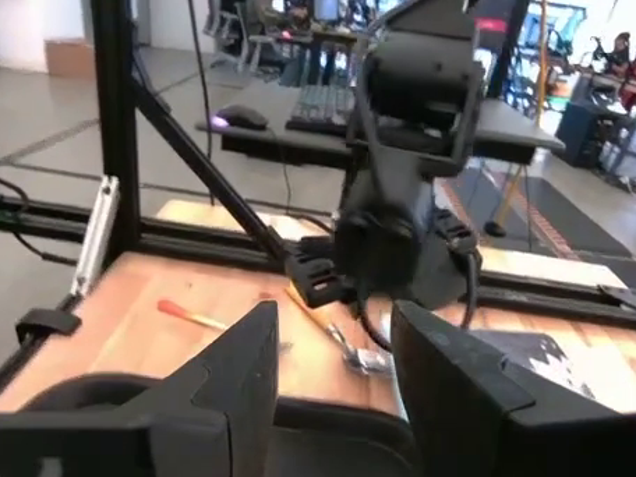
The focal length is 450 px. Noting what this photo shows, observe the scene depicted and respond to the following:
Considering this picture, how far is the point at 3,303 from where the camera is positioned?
1697 mm

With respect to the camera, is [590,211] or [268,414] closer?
[268,414]

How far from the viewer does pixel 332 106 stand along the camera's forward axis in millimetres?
1126

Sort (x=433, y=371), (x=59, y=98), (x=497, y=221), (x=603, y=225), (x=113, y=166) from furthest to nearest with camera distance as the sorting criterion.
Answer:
(x=59, y=98) → (x=603, y=225) → (x=497, y=221) → (x=113, y=166) → (x=433, y=371)

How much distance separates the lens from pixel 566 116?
4475 mm

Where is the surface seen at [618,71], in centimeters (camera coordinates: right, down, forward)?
(280.6, -155.8, 430.2)

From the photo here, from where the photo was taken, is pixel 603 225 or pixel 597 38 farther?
pixel 597 38

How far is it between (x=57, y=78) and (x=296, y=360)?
5.527 m

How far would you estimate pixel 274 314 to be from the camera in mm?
96

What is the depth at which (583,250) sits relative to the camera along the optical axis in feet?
9.094

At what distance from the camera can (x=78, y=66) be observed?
476.8 centimetres

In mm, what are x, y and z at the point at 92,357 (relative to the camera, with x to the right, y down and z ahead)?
(-225, 119, 436)

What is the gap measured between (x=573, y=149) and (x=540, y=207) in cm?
142.0

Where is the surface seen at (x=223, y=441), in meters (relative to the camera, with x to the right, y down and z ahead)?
(-0.012, 0.026, 0.057)

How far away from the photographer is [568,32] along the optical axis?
4611 millimetres

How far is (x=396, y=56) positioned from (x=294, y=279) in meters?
0.194

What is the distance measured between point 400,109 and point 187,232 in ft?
1.396

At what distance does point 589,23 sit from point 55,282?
519.0cm

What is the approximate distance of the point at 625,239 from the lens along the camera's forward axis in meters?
3.041

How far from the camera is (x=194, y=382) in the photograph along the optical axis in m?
0.065

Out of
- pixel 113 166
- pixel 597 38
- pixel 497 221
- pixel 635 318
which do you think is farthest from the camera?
pixel 597 38

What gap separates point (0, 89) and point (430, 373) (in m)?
5.296

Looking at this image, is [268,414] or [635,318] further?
[635,318]
